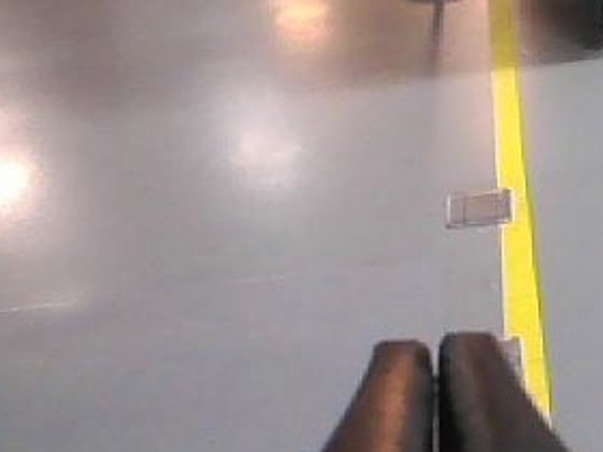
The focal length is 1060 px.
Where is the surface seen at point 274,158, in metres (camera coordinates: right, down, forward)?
(-0.055, -0.139, 2.201)

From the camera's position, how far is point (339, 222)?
1.920 meters

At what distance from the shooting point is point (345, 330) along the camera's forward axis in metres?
1.644

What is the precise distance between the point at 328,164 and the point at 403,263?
1.376ft

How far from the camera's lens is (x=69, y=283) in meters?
1.947

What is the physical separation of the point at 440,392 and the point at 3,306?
6.221ft

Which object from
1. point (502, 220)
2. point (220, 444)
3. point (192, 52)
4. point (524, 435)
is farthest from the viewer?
point (192, 52)

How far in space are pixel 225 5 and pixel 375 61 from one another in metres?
0.760

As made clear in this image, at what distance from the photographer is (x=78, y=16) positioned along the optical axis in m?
3.315

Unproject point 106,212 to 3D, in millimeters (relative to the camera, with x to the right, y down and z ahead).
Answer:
(-377, -30, 2153)

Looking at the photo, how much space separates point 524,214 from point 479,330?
0.322 metres

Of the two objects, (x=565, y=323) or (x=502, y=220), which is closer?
(x=565, y=323)

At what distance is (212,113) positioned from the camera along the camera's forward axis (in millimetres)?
2470

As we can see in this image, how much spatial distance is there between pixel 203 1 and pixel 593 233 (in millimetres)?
1815

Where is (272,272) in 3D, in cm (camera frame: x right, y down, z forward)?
(-4.8, 7.8, 183.0)

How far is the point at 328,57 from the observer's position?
2622mm

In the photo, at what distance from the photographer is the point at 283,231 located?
1939mm

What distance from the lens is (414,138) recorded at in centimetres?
213.8

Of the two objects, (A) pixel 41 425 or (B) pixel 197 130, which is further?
(B) pixel 197 130

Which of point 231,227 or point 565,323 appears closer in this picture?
point 565,323

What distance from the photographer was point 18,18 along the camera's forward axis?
134.52 inches

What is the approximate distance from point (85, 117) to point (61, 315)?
0.850m

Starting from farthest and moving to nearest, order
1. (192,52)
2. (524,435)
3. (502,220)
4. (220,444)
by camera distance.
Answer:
(192,52)
(502,220)
(220,444)
(524,435)
